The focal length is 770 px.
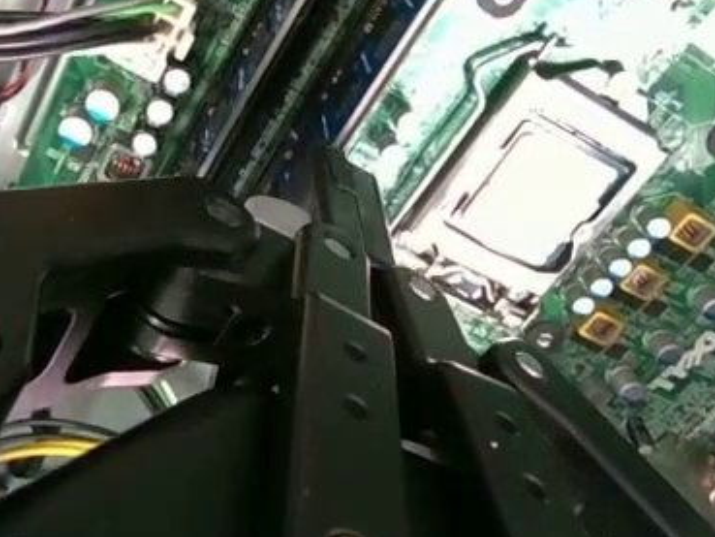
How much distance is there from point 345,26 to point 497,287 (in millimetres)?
86

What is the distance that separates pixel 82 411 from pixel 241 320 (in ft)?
0.53

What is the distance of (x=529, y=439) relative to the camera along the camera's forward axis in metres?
0.10

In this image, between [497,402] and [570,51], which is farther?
[570,51]

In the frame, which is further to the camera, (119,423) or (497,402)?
(119,423)

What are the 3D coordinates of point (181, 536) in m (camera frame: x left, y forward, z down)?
(0.016, 0.068, 0.024)

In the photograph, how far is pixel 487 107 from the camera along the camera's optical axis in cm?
19.0

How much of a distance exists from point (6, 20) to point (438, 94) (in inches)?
4.02

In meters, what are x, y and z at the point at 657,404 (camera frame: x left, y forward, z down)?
(-0.096, 0.259, 0.043)

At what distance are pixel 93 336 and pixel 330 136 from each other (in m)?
0.08

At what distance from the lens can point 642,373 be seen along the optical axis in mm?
250

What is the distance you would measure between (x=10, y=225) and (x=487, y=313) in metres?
0.16

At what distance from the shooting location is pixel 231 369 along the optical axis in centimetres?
10.9

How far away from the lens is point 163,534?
0.222 feet

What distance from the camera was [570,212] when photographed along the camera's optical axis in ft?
0.68

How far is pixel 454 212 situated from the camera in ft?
0.66

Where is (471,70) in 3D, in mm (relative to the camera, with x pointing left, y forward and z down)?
(-27, 186, -47)

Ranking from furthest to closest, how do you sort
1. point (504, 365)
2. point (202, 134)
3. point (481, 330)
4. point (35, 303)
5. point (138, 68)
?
point (481, 330) > point (202, 134) > point (138, 68) > point (504, 365) > point (35, 303)

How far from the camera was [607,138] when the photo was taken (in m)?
0.20

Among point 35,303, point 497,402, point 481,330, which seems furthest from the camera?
point 481,330

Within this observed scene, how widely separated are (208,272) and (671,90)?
137 millimetres

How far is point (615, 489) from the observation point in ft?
0.36
